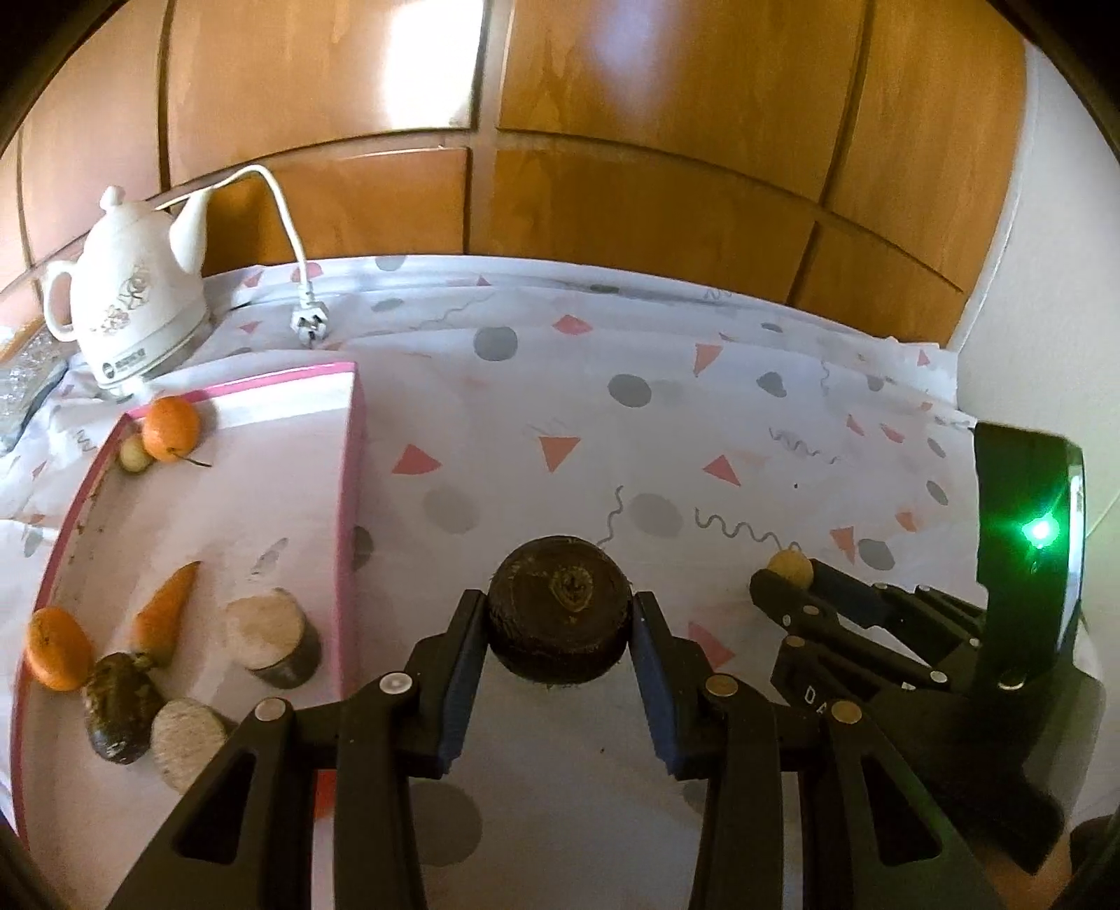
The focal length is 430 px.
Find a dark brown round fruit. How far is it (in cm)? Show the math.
Pixel: (558, 606)
Edge pixels: (489, 610), (631, 610)
Span in the image = 631 - 489 = 142 px
Real span ≈ 3.7 cm
Depth = focal length * real span / span in the image = 430 * 3.7 / 142 = 11.2 cm
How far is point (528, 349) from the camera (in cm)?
28.9
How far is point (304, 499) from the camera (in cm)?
18.3
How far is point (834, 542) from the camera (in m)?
0.220
